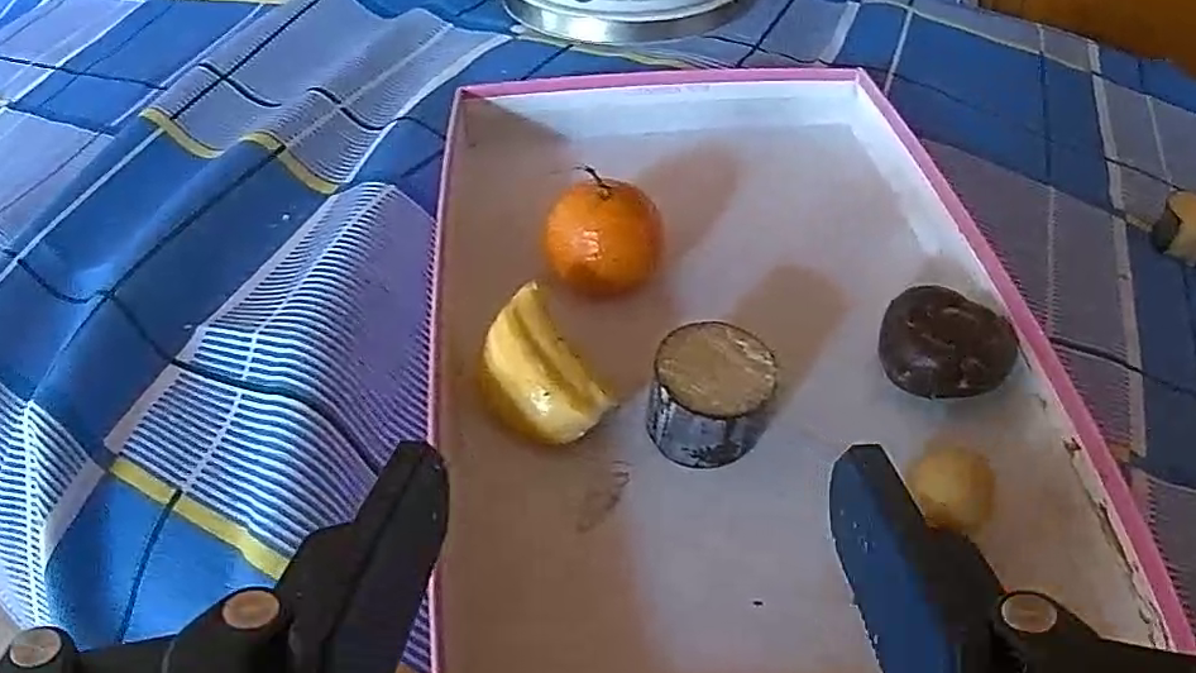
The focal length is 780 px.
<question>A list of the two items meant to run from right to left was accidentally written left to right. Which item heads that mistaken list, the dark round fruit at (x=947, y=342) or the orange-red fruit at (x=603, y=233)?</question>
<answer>the orange-red fruit</answer>
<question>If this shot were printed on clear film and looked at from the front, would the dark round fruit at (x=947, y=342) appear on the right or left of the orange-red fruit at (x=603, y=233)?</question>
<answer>right</answer>
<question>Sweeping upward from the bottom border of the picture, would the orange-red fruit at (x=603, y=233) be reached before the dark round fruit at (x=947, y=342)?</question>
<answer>no</answer>
